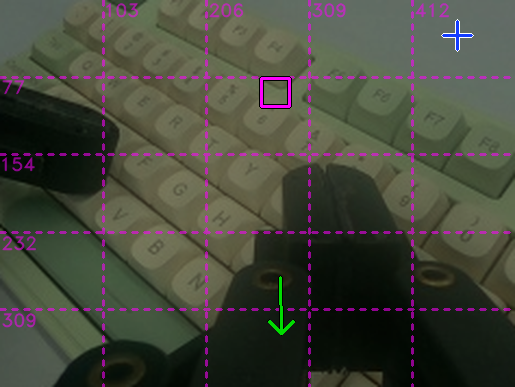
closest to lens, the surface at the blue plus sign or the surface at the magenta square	surface at the magenta square
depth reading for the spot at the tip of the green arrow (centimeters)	6.0
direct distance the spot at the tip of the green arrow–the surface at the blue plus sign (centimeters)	21.1
